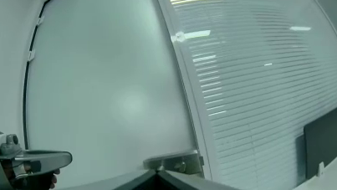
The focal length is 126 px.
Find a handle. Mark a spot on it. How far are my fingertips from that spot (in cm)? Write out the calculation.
Where the fingertips would meet: pixel (152, 165), depth ~ 10.7 cm
Handle: pixel (174, 162), depth ~ 34.2 cm
Ahead = object depth - fingertip depth = 34.2 - 10.7 = 23.5 cm
Right of the fingertips ~ 4.7 cm
Down from the fingertips ~ 10.7 cm
Distance = sqrt(ahead**2 + right**2 + down**2) = sqrt(23.5**2 + 4.7**2 + 10.7**2) = 26.2 cm
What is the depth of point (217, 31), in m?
0.44
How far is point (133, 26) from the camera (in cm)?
49.5
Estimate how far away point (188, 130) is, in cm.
42.4
